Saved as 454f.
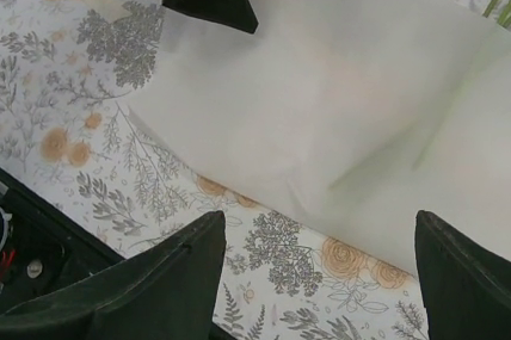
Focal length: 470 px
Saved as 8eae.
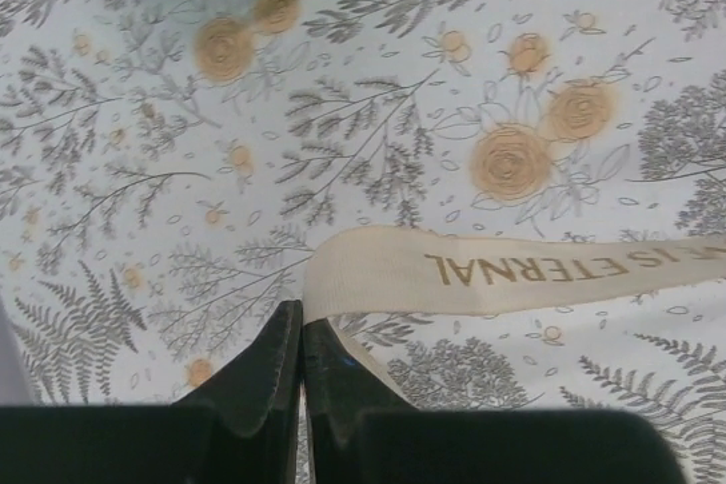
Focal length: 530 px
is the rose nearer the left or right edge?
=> right
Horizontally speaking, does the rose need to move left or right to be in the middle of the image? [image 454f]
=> left
